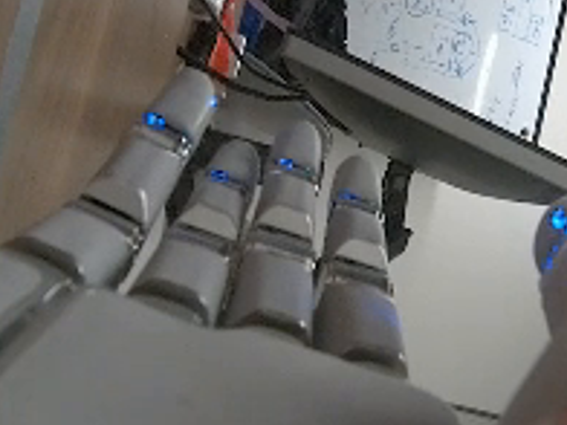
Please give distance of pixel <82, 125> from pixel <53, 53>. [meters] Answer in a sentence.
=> As the crow flies, pixel <82, 125> to pixel <53, 53> is 0.064 meters.
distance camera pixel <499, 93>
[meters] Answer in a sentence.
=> The z-distance from the camera to pixel <499, 93> is 1.984 meters.
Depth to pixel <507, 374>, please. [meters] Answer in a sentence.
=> In this image, the depth of pixel <507, 374> is roughly 2.434 meters.
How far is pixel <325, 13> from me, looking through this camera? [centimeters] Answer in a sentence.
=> Pixel <325, 13> lies at roughly 166.3 centimeters from the camera.
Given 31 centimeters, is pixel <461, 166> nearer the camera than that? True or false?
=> false
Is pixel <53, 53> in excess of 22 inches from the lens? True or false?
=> false
